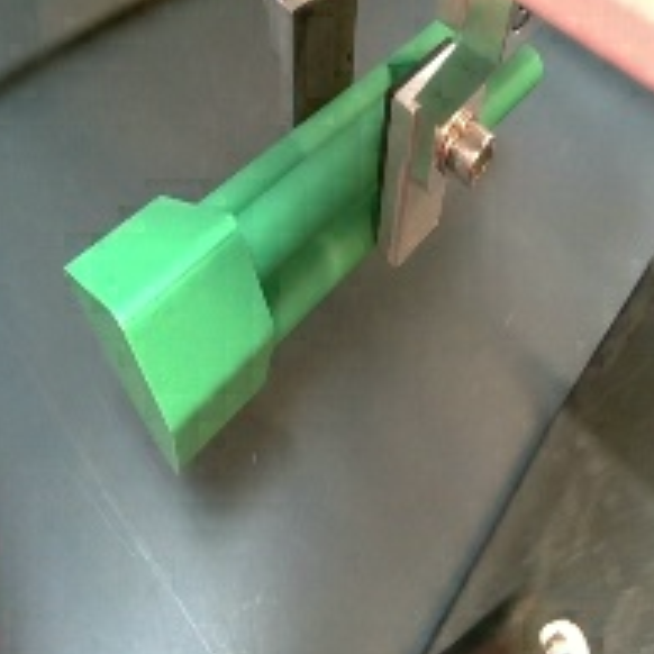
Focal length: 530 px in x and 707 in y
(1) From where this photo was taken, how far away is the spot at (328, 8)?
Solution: 14.5 cm.
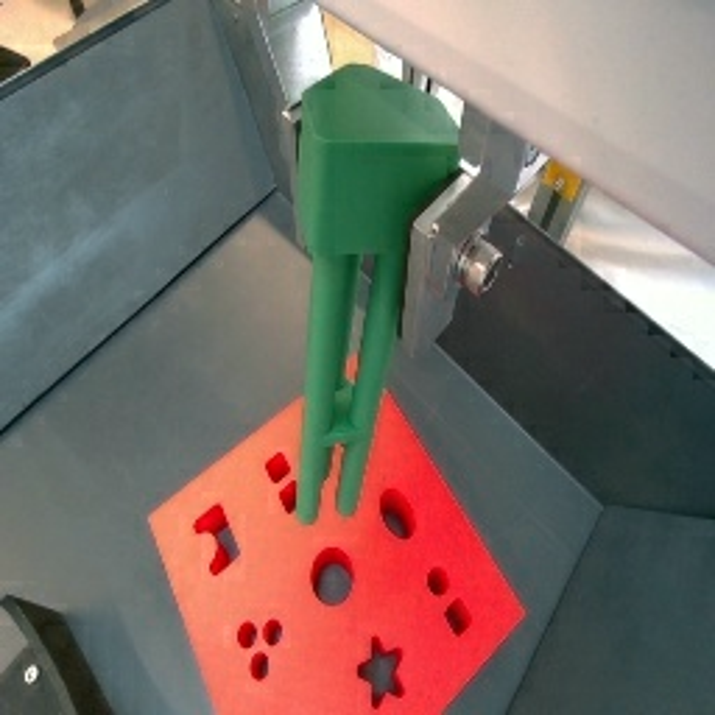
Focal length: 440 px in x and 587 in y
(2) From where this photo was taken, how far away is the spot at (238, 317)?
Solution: 52.1 cm.
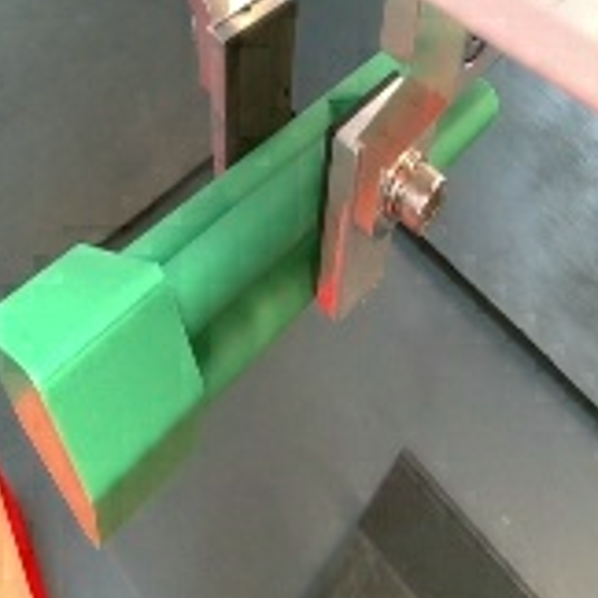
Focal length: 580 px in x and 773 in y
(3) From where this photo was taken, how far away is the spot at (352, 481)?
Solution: 32.1 cm.
